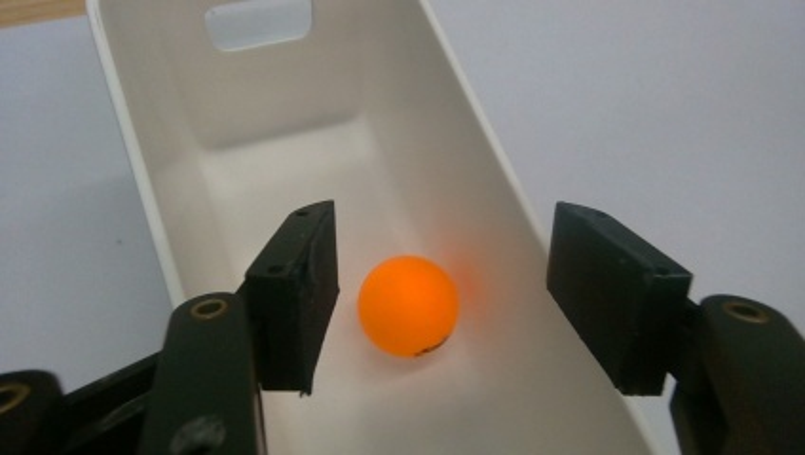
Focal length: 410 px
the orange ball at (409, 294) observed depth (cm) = 16.6
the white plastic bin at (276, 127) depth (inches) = 8.3
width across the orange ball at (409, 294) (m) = 0.042
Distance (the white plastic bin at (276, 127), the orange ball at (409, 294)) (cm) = 11.2
